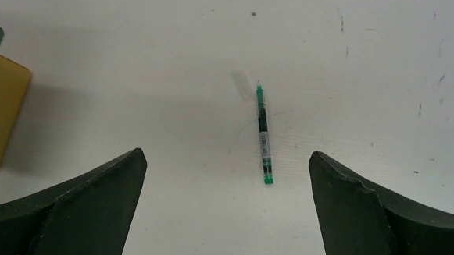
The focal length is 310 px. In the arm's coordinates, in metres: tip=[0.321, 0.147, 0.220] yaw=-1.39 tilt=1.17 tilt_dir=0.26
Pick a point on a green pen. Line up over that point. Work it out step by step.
Green pen: pixel (262, 111)
Spot straight below the gripper: (267, 187)
Gap right in the picture ≈ -0.003 m
Gap up in the picture ≈ 0.086 m
Picture right, in the arm's axes = (cos(yaw), sin(yaw)) = (cos(-1.39), sin(-1.39)) = (0.180, -0.984)
Picture up, in the arm's axes = (-sin(yaw), cos(yaw)) = (0.984, 0.180)
Move = gap right × picture right + gap up × picture up = -0.003 × (0.180, -0.984) + 0.086 × (0.984, 0.180) = (0.084, 0.018) m
New position = tip + move = (0.321, 0.147) + (0.084, 0.018) = (0.405, 0.165) m
Length of the move = √(0.084² + 0.018²) = 0.086 m
Lined up before moving (within 0.02 m)? 0.086 ≥ 0.02, so no
